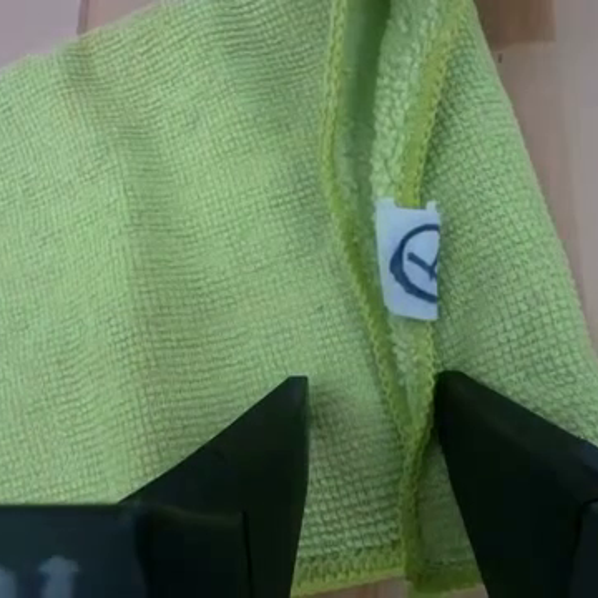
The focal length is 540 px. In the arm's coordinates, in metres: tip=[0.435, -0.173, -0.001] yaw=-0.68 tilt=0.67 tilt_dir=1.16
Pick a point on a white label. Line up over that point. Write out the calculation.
White label: at (412, 263)
Where the gripper would land: (371, 398)
Offset right in the image ≈ 0.010 m
Offset up in the image ≈ 0.022 m
Image right, in the arm's axes = (cos(yaw), sin(yaw)) = (cos(-0.68), sin(-0.68)) = (0.778, -0.629)
Image up, in the arm's axes = (-sin(yaw), cos(yaw)) = (0.629, 0.778)
Move = offset right · image right + offset up · image up = 0.010 · (0.778, -0.629) + 0.022 · (0.629, 0.778) = (0.022, 0.011) m
Target = tip + move = (0.435, -0.173) + (0.022, 0.011) = (0.457, -0.162) m
Length of the move = √(0.022² + 0.011²) = 0.025 m
Lined up before moving (within 0.02 m)? 0.025 ≥ 0.02, so no
